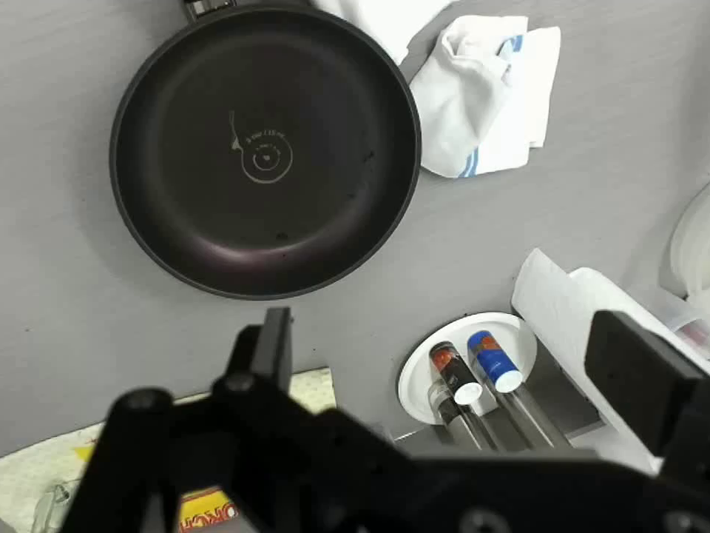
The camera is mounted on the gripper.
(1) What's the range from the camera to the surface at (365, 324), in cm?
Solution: 74.2 centimetres
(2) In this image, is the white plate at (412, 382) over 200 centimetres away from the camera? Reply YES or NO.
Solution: NO
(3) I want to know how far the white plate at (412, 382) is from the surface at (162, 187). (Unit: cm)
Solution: 43.4 centimetres
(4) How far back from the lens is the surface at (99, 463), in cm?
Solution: 8.9 centimetres
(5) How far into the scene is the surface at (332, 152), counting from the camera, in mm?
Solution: 598 millimetres
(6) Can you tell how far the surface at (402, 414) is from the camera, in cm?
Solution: 85.9 centimetres
